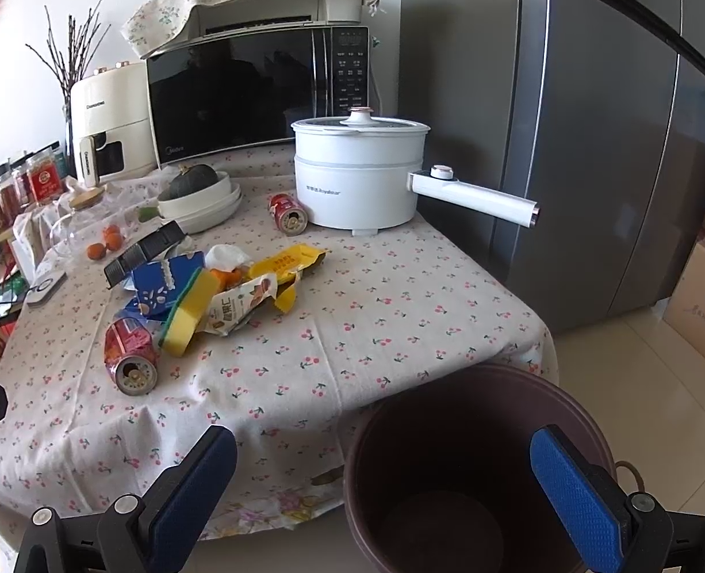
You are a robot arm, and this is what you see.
So how far away from us is the blue snack bag at (x=161, y=287) in this picture? Answer in a sentence.
The camera is 37.6 cm from the blue snack bag at (x=161, y=287).
How far away does the black tray at (x=144, y=254) sit from the point where this was shot? Answer in a sentence.
It's roughly 42.0 cm from the lens.
How far would I have to move to get from the fridge at (x=601, y=123) to the yellow-green sponge at (x=187, y=314) in a straight line? Answer in a sentence.
It's about 67.6 cm.
Work out how far the white electric pot at (x=358, y=178) is from the camera's viewpoint. Tell me briefly.
Around 52.2 cm.
